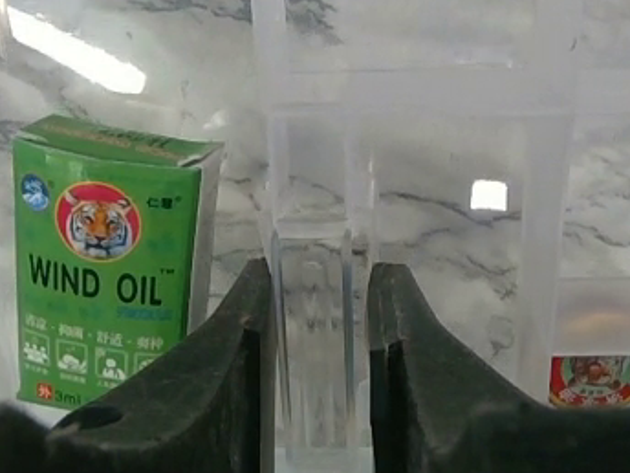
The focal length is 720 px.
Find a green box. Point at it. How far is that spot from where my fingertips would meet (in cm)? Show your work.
Where the fingertips would meet: at (329, 273), depth ≈ 14.9 cm
Green box: at (116, 204), depth ≈ 12.3 cm
Ahead = object depth − fingertip depth = 12.3 − 14.9 = -2.6 cm
Right of the fingertips ≈ -3.5 cm
Down from the fingertips ≈ -1.5 cm
Distance = √(ahead² + right² + down²) = √((-2.6)² + (-3.5)² + (-1.5)²) = 4.6 cm
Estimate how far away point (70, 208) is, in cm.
12.5
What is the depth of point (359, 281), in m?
0.15
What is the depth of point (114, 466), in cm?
4.7
